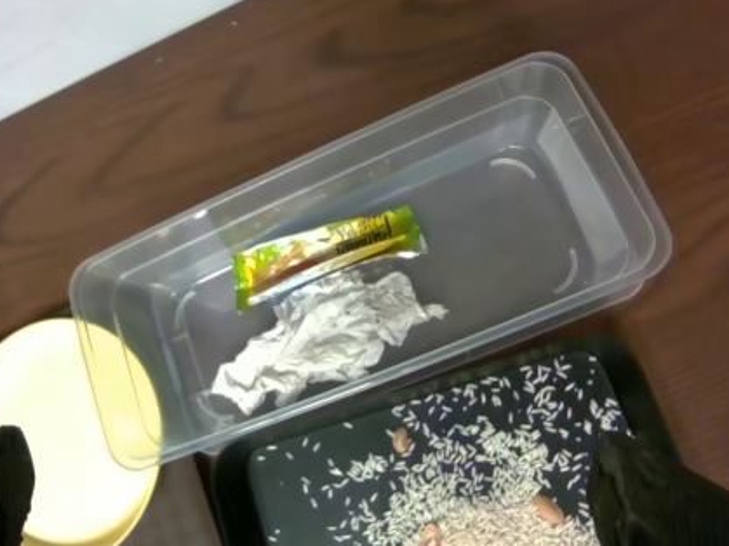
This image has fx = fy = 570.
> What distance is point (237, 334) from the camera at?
roughly 41.0 cm
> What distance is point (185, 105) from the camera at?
roughly 46.2 cm
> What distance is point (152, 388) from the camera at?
roughly 39.1 cm
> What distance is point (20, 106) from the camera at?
roughly 49.0 cm
